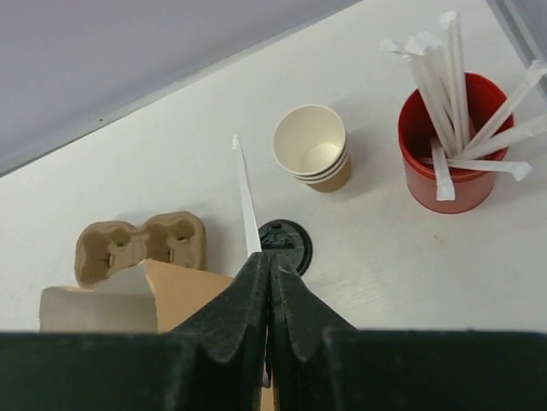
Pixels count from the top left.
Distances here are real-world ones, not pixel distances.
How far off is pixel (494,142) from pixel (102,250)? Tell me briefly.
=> I'd say 55.8 cm.
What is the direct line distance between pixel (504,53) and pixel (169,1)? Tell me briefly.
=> The distance is about 46.4 cm.
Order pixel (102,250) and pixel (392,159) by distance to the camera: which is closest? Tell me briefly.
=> Pixel (392,159) is closer.
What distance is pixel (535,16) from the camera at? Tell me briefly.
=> 57.2 cm from the camera.
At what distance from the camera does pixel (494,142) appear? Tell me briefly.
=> Roughly 38.3 cm from the viewpoint.
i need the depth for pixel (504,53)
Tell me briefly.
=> Depth: 55.6 cm.
